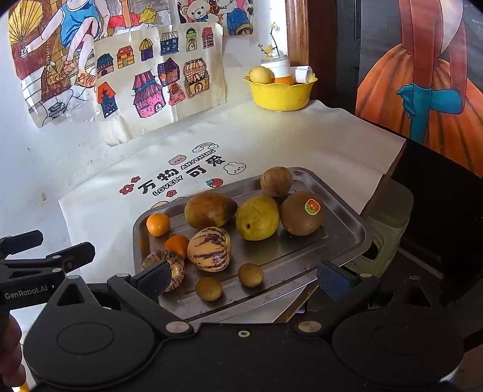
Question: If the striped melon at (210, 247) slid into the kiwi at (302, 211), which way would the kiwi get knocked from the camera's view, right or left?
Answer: Right.

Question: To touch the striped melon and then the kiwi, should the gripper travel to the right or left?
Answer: Right.

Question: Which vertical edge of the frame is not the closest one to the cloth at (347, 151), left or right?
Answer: Left.

